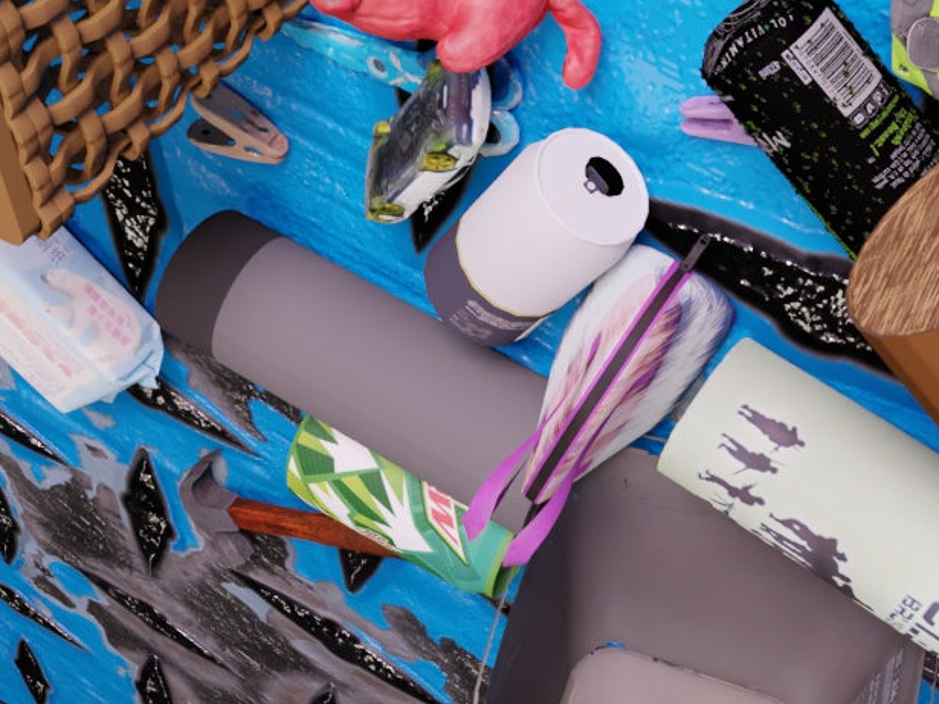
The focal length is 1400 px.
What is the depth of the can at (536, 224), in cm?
64.9
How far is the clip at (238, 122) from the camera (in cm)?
75.3
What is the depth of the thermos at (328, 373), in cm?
78.1
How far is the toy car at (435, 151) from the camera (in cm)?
65.1
